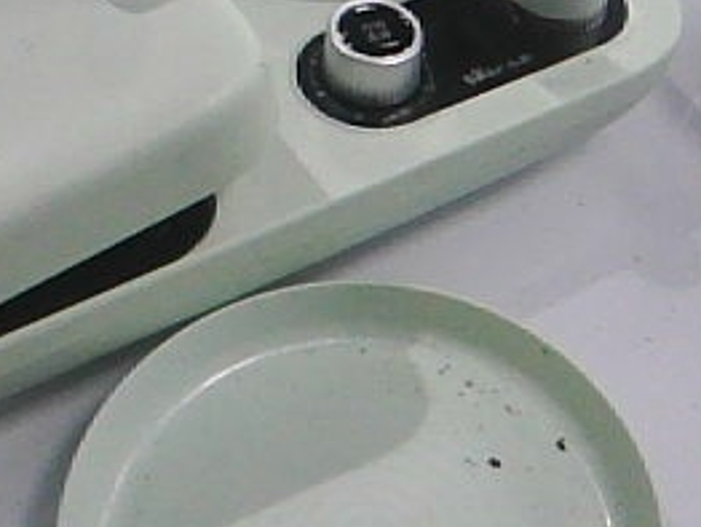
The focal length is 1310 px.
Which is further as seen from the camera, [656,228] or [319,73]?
[656,228]

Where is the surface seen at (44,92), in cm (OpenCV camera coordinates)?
(-8.2, -4.6, 37.0)

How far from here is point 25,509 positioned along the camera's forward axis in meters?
0.418

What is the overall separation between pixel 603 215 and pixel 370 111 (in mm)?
114

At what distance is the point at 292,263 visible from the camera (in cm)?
44.3

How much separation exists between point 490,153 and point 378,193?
0.153ft

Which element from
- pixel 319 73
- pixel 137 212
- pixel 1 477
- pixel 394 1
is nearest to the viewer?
pixel 137 212

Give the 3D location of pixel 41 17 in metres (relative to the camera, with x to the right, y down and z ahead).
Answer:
(-0.085, -0.068, 0.383)

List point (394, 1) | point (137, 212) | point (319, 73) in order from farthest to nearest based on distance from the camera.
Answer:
point (394, 1), point (319, 73), point (137, 212)

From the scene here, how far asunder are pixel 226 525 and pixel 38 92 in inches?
5.58

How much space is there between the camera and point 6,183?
1.172 ft

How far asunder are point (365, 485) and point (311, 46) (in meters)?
0.152

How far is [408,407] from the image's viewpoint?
443 millimetres

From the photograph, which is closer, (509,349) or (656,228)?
(509,349)

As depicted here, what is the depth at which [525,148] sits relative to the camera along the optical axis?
47.0 centimetres

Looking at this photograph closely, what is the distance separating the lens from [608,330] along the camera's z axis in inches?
18.64

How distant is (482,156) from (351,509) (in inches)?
5.13

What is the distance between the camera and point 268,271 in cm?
43.7

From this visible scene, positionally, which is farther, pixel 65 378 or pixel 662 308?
pixel 662 308

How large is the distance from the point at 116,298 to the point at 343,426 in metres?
0.089

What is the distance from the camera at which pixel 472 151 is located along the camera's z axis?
0.450 meters

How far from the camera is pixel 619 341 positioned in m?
0.471

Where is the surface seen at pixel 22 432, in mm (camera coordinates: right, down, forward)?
(-105, 55, 435)
